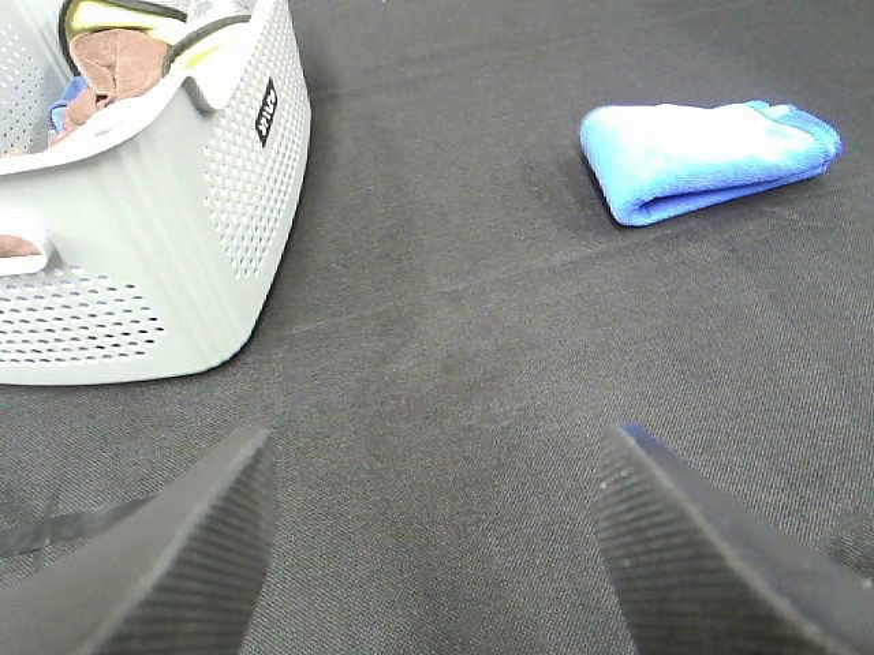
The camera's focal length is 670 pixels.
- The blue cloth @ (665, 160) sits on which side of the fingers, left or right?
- Right.
